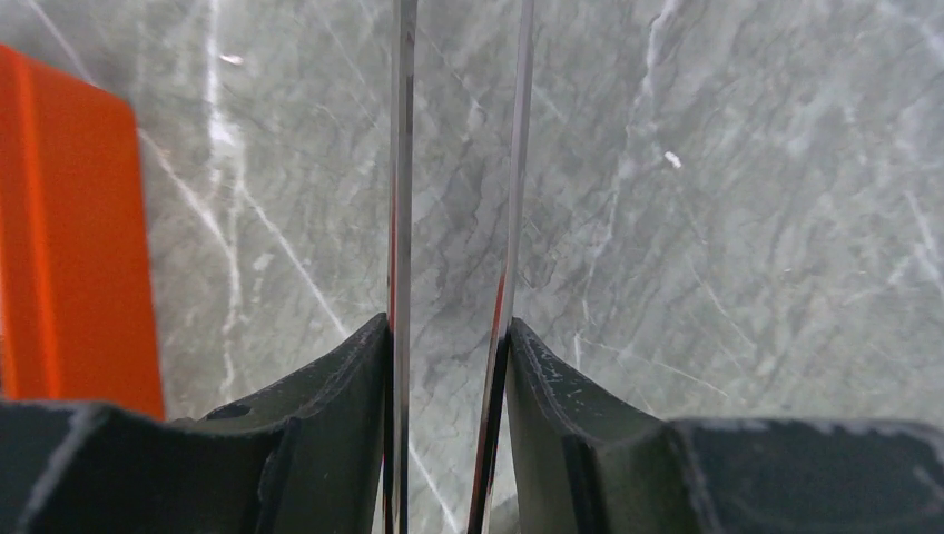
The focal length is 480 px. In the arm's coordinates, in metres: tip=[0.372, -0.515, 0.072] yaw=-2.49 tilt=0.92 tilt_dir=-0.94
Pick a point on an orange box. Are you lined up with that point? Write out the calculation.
Orange box: at (80, 339)
Going straight down, the gripper lands at: (453, 316)
Gap right in the picture ~ -0.125 m
Gap up in the picture ~ -0.008 m
Picture right, in the arm's axes = (cos(yaw), sin(yaw)) = (cos(-2.49), sin(-2.49)) = (-0.795, -0.606)
Picture up, in the arm's axes = (-sin(yaw), cos(yaw)) = (0.606, -0.795)
Move = gap right * picture right + gap up * picture up = -0.125 * (-0.795, -0.606) + (-0.008) * (0.606, -0.795) = (0.095, 0.082) m
Target = tip + move = (0.372, -0.515) + (0.095, 0.082) = (0.467, -0.433) m
Distance to move = sqrt(0.095**2 + 0.082**2) = 0.125 m
Lined up (within 0.02 m)? 0.125 >= 0.02, so no
